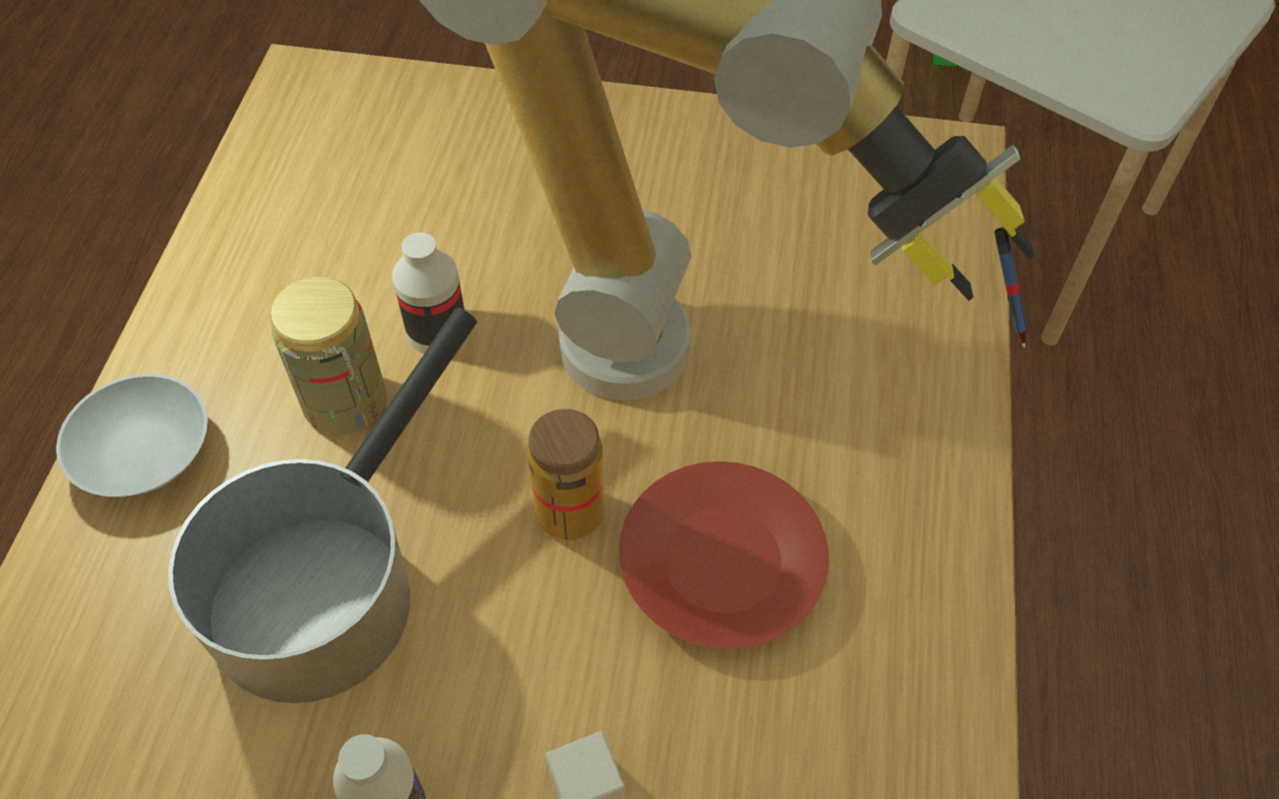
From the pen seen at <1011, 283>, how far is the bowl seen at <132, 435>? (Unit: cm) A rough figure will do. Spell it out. seventy-seven centimetres
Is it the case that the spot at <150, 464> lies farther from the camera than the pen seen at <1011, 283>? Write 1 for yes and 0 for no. 1
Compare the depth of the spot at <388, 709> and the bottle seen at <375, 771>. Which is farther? the spot at <388, 709>
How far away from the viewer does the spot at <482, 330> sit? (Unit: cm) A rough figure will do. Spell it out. one hundred fifteen centimetres
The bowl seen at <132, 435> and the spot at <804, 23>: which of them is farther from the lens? the bowl seen at <132, 435>
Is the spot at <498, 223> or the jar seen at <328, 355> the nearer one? the jar seen at <328, 355>
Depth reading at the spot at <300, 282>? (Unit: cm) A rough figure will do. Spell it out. one hundred one centimetres
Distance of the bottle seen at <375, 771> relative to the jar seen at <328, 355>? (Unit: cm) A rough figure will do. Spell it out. thirty-six centimetres
